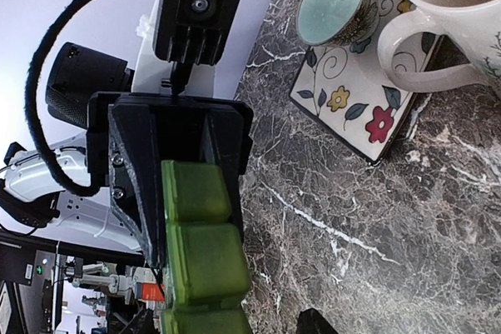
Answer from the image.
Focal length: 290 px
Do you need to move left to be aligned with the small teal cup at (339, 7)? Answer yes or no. no
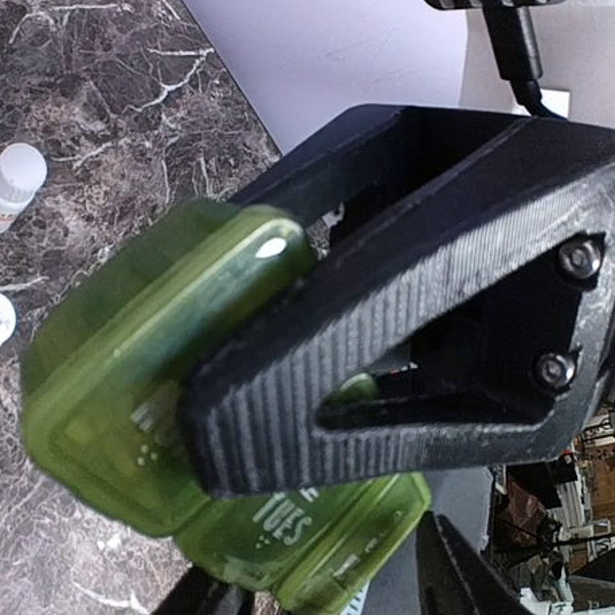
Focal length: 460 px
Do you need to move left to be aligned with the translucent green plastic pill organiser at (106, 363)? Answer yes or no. yes
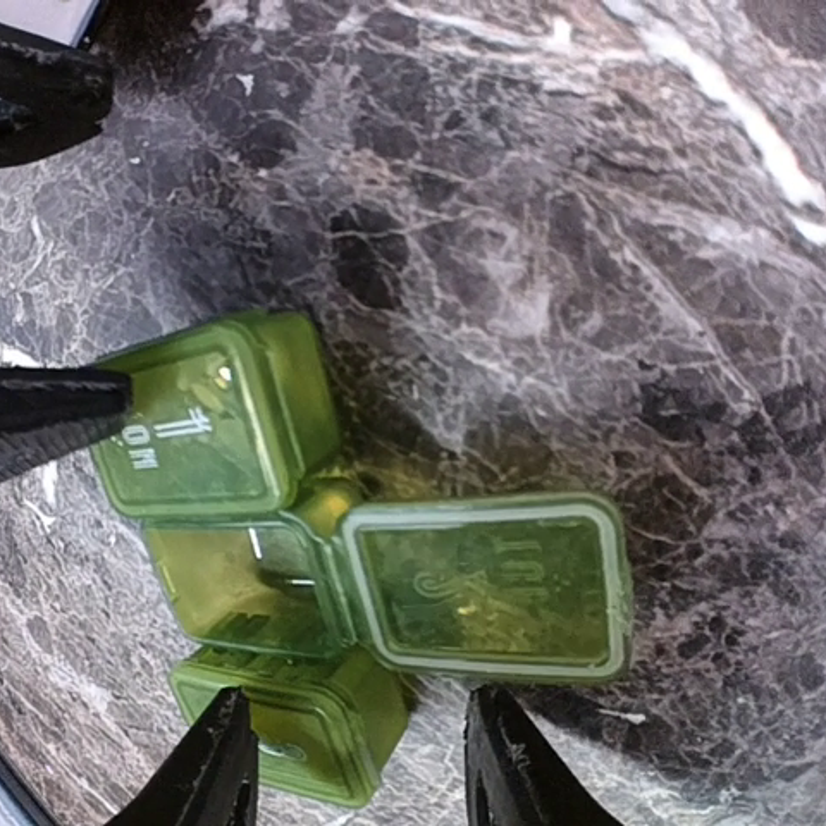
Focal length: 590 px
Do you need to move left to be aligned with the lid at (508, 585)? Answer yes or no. no
